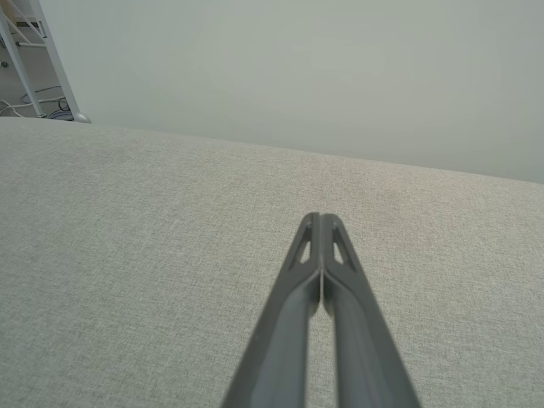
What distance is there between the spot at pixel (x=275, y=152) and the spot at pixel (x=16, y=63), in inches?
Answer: They're about 54.1 inches apart.
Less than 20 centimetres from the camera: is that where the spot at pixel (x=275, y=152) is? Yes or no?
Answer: no
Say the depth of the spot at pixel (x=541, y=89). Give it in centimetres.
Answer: About 47.8 centimetres from the camera.
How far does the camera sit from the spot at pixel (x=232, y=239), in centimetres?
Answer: Close to 30.0 centimetres.
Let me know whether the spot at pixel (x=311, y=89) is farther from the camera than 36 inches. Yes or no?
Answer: no
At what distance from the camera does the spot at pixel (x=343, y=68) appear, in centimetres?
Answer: Somewhere near 56.2 centimetres.
